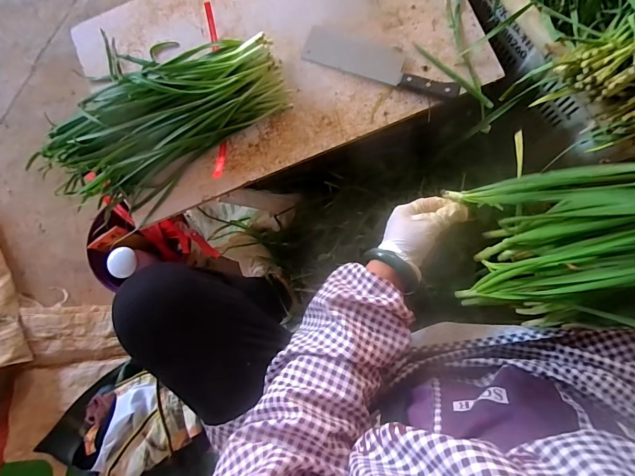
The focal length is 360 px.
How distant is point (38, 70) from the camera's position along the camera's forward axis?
3.536 ft

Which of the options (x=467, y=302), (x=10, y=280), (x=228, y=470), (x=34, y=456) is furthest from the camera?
(x=10, y=280)

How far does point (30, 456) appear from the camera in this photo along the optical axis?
863mm

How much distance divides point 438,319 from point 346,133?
43.5 cm

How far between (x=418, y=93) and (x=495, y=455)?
54.2 centimetres

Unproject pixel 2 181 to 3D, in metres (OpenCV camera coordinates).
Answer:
(-0.927, -0.167, 1.064)

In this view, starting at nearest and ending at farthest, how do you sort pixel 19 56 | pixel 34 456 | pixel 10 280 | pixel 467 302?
pixel 467 302 → pixel 34 456 → pixel 10 280 → pixel 19 56

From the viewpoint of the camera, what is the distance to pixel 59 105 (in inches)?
42.45

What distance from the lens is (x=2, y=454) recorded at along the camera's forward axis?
85.7 cm

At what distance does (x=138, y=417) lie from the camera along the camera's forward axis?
0.781 metres

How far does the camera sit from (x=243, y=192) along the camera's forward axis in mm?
743

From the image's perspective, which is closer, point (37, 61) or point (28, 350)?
point (28, 350)

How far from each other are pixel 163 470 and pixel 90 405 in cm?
23.4

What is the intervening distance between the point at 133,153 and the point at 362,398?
1.769 ft

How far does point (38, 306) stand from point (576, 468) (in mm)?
1160

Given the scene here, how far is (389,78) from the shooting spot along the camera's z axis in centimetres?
60.9

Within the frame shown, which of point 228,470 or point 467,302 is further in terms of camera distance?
point 467,302

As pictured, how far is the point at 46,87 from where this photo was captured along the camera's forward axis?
1.082 meters

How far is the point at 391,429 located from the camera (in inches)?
10.93

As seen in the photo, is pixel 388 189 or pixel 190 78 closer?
pixel 190 78

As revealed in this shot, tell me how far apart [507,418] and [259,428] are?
0.730 ft

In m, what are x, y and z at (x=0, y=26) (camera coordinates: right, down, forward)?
(-0.986, -0.658, 1.126)

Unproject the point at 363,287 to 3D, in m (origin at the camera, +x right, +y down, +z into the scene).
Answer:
(0.050, 0.054, 0.393)
